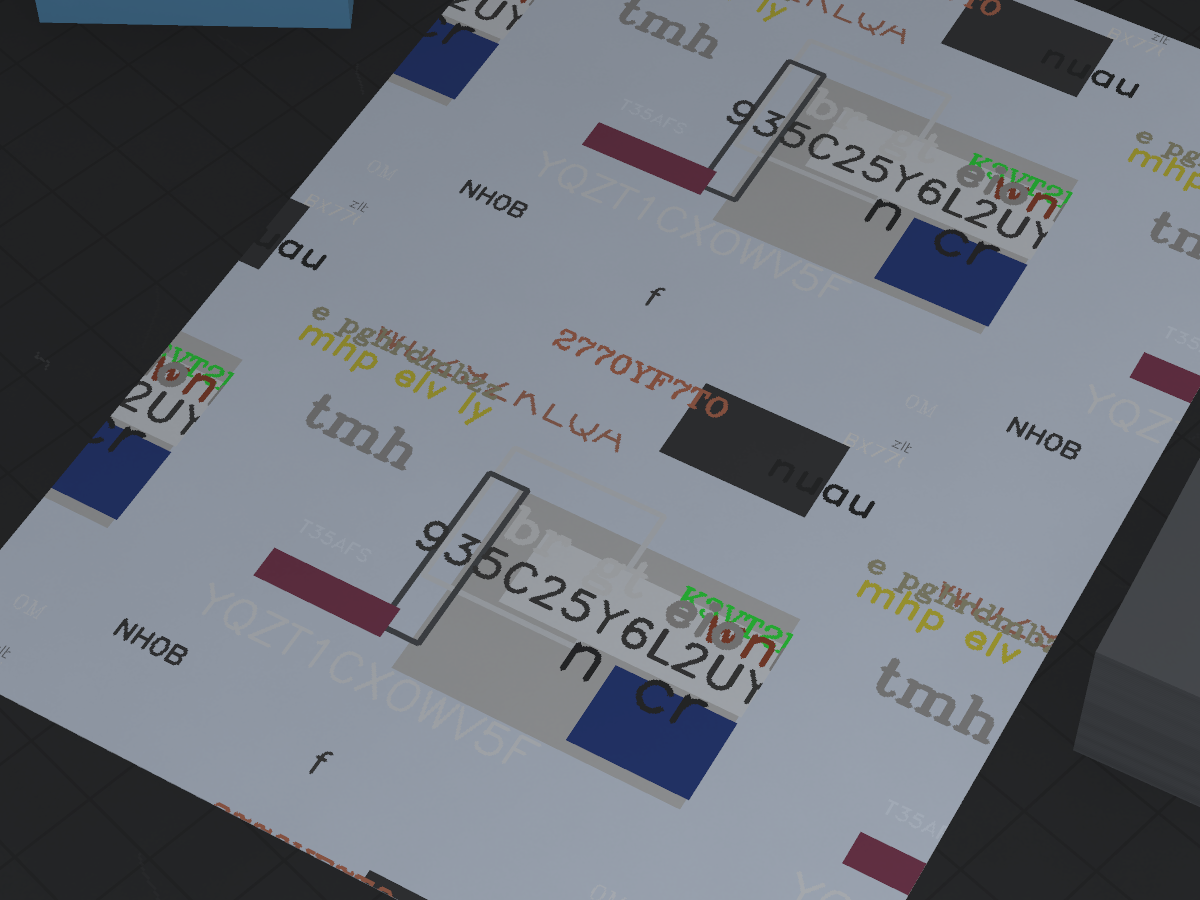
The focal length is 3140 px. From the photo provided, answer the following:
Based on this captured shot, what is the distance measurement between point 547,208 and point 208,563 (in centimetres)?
12.5

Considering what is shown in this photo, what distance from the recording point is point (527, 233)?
739mm

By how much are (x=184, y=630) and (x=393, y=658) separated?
1.80 inches

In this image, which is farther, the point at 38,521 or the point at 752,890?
the point at 38,521

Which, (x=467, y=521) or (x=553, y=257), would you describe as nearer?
(x=467, y=521)

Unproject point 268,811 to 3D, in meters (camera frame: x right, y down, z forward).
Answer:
(-0.068, 0.074, 0.647)

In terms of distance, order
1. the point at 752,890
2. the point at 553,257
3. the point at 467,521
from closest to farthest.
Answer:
the point at 752,890 → the point at 467,521 → the point at 553,257

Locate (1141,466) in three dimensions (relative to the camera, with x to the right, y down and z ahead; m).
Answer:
(0.120, 0.004, 0.698)

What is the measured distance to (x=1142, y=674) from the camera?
62.2 cm

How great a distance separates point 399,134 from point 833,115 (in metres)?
0.105

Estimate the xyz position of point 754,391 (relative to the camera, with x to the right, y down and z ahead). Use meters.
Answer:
(0.035, -0.013, 0.711)

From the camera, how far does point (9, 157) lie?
0.754 m

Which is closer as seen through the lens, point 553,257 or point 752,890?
point 752,890

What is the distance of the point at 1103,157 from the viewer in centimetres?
75.2

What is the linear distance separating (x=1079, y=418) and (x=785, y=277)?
3.02 inches

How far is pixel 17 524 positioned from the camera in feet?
2.265

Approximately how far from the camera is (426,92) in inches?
30.14

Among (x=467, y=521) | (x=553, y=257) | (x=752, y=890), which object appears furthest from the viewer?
(x=553, y=257)

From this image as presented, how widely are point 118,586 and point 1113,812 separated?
0.217m

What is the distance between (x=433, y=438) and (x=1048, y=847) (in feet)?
0.543

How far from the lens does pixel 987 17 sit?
780 millimetres

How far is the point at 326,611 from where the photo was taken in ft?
2.219

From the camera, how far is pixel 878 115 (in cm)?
76.1
